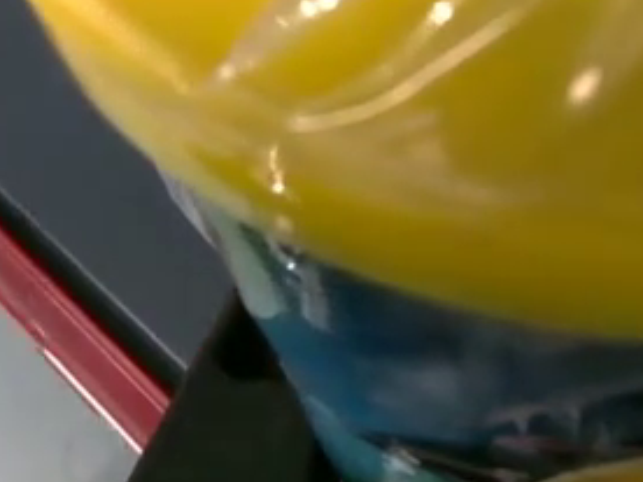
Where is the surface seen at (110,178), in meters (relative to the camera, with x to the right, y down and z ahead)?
(-0.086, -0.026, 0.325)

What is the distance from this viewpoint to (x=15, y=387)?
4.168ft

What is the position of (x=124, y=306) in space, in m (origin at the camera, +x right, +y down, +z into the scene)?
(-0.071, 0.023, 0.292)

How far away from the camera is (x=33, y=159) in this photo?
0.34 meters

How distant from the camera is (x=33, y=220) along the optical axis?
0.32 m

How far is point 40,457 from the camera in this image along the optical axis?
1.22 metres

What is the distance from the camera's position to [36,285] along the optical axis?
0.31 m

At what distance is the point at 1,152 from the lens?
1.117 feet

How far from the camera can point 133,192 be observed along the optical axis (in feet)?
1.05

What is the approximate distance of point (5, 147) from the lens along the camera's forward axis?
0.34m

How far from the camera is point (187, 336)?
278mm
